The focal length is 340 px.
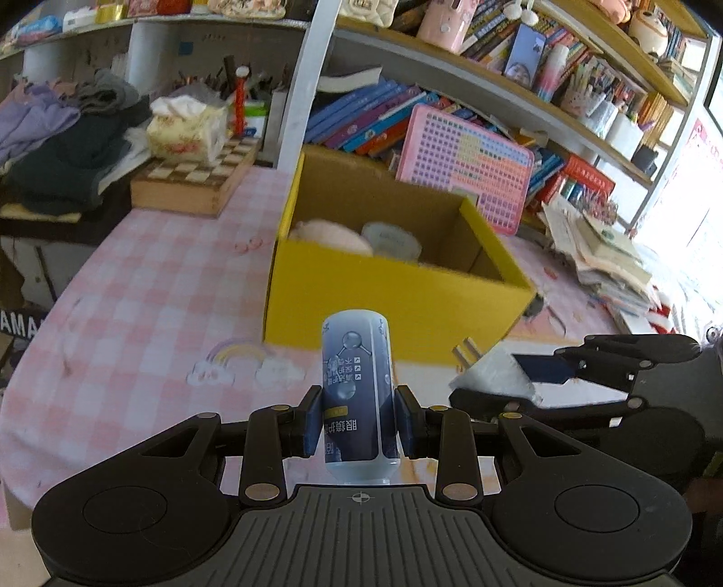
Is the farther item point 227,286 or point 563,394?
point 563,394

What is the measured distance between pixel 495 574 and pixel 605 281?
2.562 feet

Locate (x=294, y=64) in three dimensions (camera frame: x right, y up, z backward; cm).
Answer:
(-17.4, 63.7, -67.7)

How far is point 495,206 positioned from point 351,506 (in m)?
0.746

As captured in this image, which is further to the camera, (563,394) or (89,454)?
(563,394)

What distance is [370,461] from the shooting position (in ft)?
0.407

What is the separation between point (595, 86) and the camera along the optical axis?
0.489 metres

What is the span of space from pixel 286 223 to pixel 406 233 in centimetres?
24.2

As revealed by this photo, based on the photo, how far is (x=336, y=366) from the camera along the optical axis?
142 mm

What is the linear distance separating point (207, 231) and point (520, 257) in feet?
1.946

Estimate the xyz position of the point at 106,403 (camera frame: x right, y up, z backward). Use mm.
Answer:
(-208, -73, -210)

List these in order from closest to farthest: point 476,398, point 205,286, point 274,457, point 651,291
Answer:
1. point 274,457
2. point 476,398
3. point 205,286
4. point 651,291

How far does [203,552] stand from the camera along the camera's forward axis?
4.2 centimetres

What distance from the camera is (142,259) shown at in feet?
1.099

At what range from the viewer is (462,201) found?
442 millimetres

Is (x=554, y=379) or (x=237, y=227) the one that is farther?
(x=237, y=227)

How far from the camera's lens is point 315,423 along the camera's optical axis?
0.118 m

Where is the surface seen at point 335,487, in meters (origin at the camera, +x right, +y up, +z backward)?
(-0.006, -0.036, -0.063)

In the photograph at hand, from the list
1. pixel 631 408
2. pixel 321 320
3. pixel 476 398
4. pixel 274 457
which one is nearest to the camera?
pixel 274 457

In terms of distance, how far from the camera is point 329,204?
43.1 centimetres

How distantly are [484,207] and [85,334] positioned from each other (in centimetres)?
73.3

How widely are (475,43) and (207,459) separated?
0.794 m

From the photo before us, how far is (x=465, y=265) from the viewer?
16.45 inches
